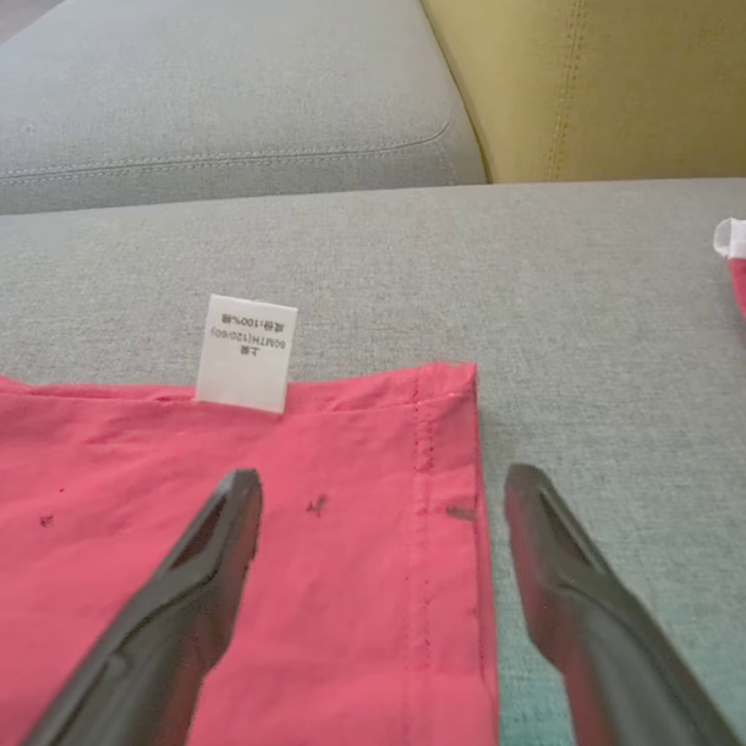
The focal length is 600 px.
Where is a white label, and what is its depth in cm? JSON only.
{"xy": [248, 352], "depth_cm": 18.1}
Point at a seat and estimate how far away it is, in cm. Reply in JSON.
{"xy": [674, 357], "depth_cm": 20.6}
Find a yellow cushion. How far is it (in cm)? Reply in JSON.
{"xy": [690, 47], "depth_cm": 37.5}
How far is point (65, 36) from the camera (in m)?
0.638
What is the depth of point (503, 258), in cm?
25.7
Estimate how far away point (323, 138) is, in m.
0.477
